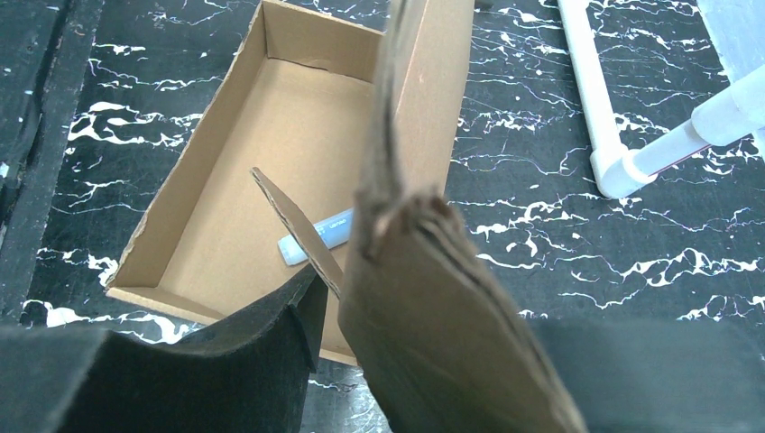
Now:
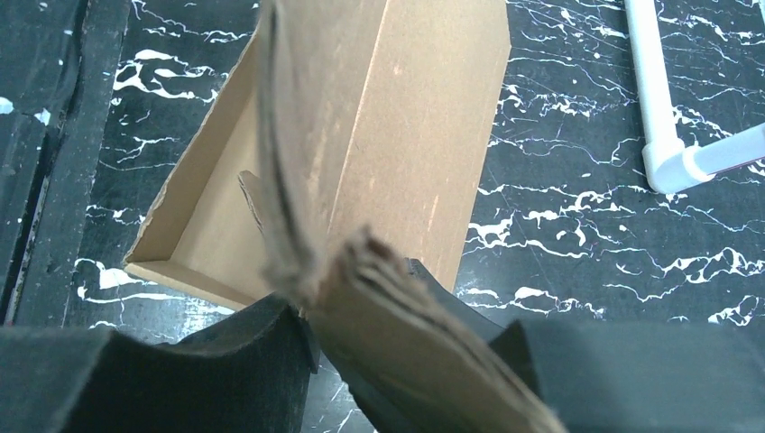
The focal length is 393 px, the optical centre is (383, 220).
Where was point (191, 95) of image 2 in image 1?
[141, 139]
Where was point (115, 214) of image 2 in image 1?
[64, 255]
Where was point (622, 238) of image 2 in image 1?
[576, 246]
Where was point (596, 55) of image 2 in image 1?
[538, 72]
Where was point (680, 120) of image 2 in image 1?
[629, 126]
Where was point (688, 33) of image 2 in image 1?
[630, 45]
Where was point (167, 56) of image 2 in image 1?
[119, 106]
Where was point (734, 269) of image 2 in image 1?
[698, 269]
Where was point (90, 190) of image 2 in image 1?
[43, 235]
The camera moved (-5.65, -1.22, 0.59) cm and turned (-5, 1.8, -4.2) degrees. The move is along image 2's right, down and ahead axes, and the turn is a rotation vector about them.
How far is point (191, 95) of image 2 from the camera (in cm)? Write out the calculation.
Same point in image 1: (141, 139)
Lens distortion: small
Without the rotation = (141, 139) rotated by (5, -1.8, 4.2) degrees = (126, 81)
Parallax in x = 126 − 191 = -65 px
Pixels from centre = 126 − 383 = -257 px
Depth = (focal length × move right − pixels from centre × move ahead) ÷ parallax = (393 × (-5.65) − (-257) × 0.59) ÷ (-65) = (-2220.45 − (-151.63)) ÷ (-65) = -2068.82 ÷ (-65) = 31.8 cm
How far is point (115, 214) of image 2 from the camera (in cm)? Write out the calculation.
Same point in image 1: (64, 255)
Lens distortion: small
Without the rotation = (64, 255) rotated by (5, -1.8, 4.2) degrees = (43, 197)
Parallax in x = 43 − 115 = -72 px
Pixels from centre = 43 − 383 = -340 px
Depth = (focal length × move right − pixels from centre × move ahead) ÷ parallax = (393 × (-5.65) − (-340) × 0.59) ÷ (-72) = (-2220.45 − (-200.6)) ÷ (-72) = -2019.85 ÷ (-72) = 28.1 cm
